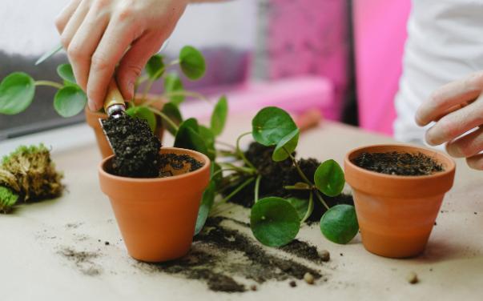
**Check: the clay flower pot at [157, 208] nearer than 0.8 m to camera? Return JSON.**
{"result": true}

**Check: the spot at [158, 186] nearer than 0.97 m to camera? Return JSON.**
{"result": true}

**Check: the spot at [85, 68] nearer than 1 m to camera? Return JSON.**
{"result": true}

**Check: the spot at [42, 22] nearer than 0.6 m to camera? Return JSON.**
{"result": false}

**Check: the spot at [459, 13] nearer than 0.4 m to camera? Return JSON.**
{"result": false}

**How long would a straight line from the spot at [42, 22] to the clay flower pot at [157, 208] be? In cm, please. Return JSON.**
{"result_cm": 40.5}

